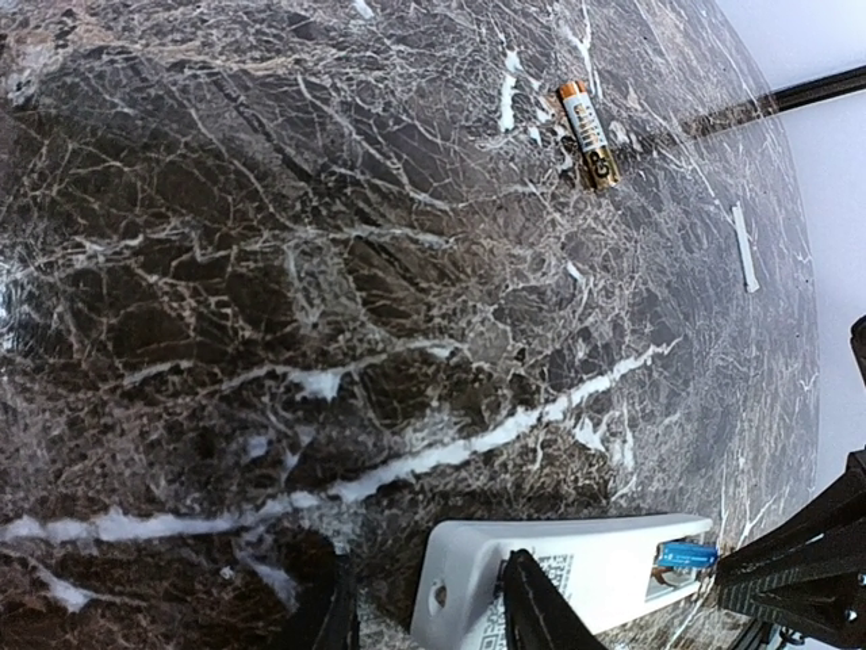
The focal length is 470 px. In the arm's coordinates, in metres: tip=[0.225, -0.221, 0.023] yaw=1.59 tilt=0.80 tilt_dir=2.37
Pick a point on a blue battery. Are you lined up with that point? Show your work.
Blue battery: at (674, 554)
Going straight down, the gripper lands at: (398, 555)
Offset right in the picture ≈ 0.109 m
Offset up in the picture ≈ -0.029 m
Picture right, in the arm's axes = (cos(yaw), sin(yaw)) = (cos(1.59), sin(1.59)) = (-0.019, 1.000)
Picture up, in the arm's axes = (-sin(yaw), cos(yaw)) = (-1.000, -0.019)
Move = offset right × picture right + offset up × picture up = 0.109 × (-0.019, 1.000) + (-0.029) × (-1.000, -0.019) = (0.027, 0.110) m
Goal = tip + move = (0.225, -0.221) + (0.027, 0.110) = (0.252, -0.111) m
Length of the move = √(0.027² + 0.110²) = 0.113 m
Lined up (within 0.02 m)? 0.113 ≥ 0.02, so no
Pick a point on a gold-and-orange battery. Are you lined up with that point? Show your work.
Gold-and-orange battery: at (575, 100)
Going straight down, the gripper lands at: (398, 555)
Offset right in the picture ≈ 0.071 m
Offset up in the picture ≈ 0.142 m
Picture right, in the arm's axes = (cos(yaw), sin(yaw)) = (cos(1.59), sin(1.59)) = (-0.019, 1.000)
Picture up, in the arm's axes = (-sin(yaw), cos(yaw)) = (-1.000, -0.019)
Move = offset right × picture right + offset up × picture up = 0.071 × (-0.019, 1.000) + 0.142 × (-1.000, -0.019) = (-0.143, 0.068) m
Goal = tip + move = (0.225, -0.221) + (-0.143, 0.068) = (0.082, -0.153) m
Length of the move = √((-0.143)² + 0.068²) = 0.158 m
Lined up (within 0.02 m)? 0.158 ≥ 0.02, so no
